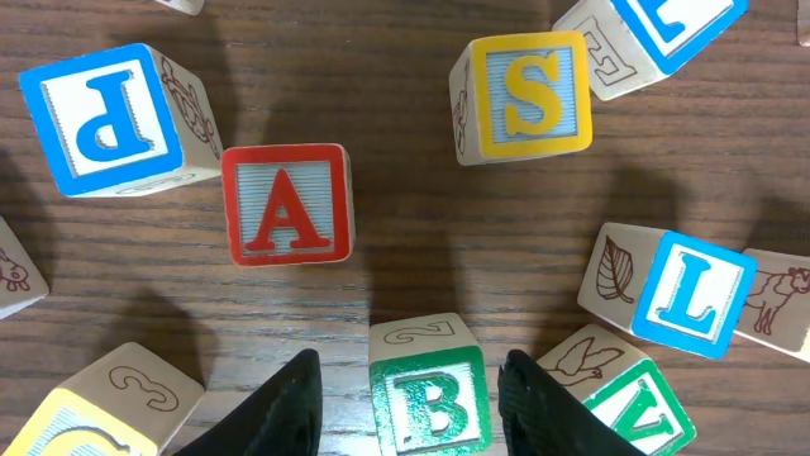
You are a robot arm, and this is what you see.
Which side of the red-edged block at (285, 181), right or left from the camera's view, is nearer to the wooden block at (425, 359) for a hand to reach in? right
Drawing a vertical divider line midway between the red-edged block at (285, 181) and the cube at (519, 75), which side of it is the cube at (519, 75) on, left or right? right
